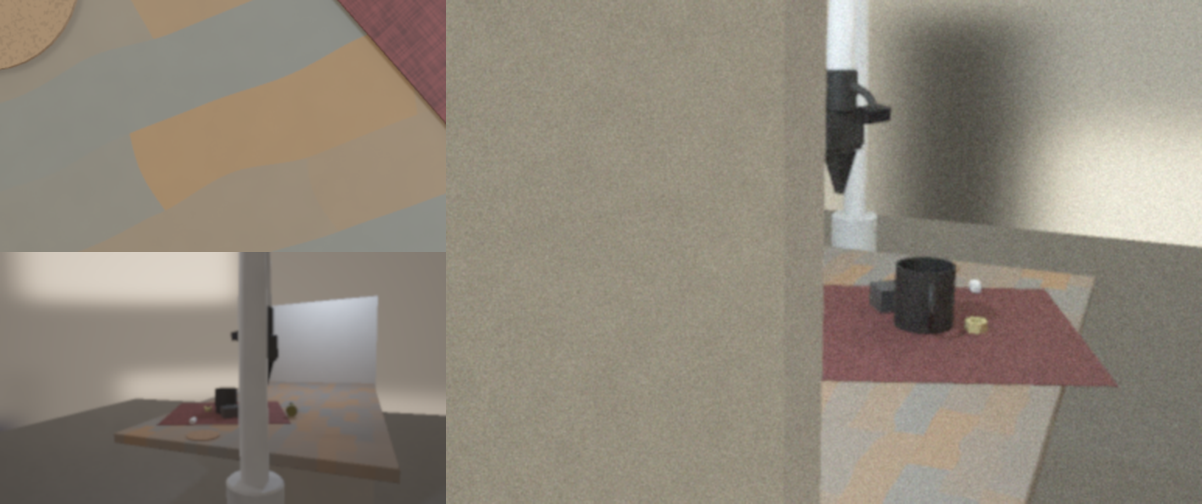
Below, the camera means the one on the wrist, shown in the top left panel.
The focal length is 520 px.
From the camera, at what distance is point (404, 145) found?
0.248 meters

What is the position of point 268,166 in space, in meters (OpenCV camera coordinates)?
(0.021, 0.019, 0.245)

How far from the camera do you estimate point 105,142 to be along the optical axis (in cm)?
24.1

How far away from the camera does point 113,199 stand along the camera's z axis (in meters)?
0.242

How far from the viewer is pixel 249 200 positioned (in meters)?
0.245

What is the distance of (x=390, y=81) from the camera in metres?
0.246

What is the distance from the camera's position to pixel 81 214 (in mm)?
241

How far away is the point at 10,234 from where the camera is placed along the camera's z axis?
240 millimetres

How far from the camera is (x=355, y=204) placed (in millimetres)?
247

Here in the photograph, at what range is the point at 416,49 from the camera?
0.245m
